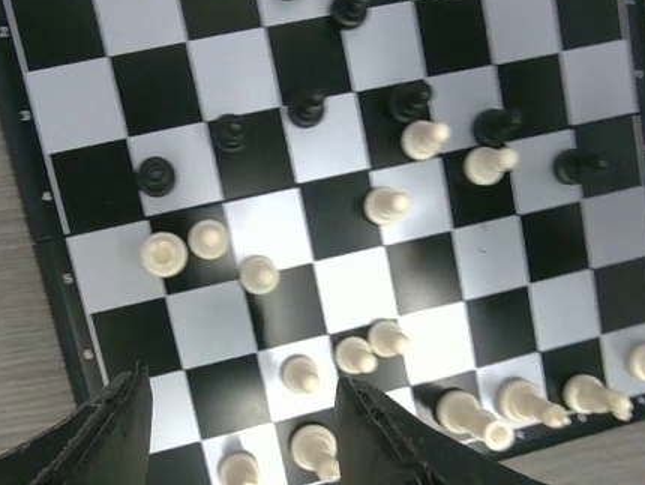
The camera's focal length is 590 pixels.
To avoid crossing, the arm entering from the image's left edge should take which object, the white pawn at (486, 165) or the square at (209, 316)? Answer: the square
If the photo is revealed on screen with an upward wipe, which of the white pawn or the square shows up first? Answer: the square
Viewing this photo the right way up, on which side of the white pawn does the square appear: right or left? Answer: left
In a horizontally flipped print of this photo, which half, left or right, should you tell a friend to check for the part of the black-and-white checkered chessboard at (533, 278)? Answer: left
